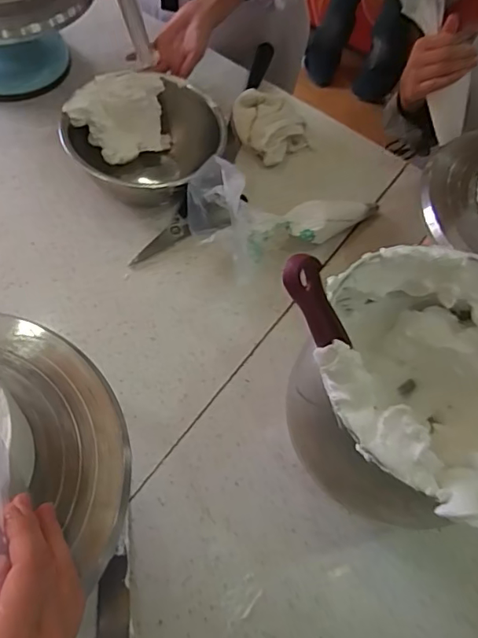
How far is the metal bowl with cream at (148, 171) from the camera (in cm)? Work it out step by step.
Opposite edges: (64, 112), (157, 206)
True span: about 18.4 cm
Span in pixels = sqrt((157 - 64)^2 + (206 - 112)^2) = 132 px
Focal length: about 500 px
Distance from the camera = focal length * true span / span in pixels = 500 * 18.4 / 132 = 69.7 cm
